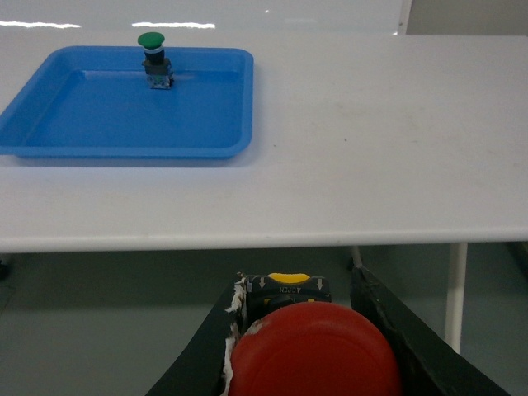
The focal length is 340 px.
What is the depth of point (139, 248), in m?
0.36
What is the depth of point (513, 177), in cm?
46.6
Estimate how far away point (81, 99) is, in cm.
53.7
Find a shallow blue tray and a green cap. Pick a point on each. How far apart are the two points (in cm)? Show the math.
Shallow blue tray: at (88, 105), depth ≈ 52.8 cm
Green cap: at (151, 40), depth ≈ 48.9 cm
Offset in the image plane ≈ 14.0 cm
Depth offset = 52.8 - 48.9 = 3.9 cm
Straight-line distance = sqrt(offset in the image plane^2 + depth offset^2) = sqrt(14.0^2 + 3.9^2) = 14.5 cm
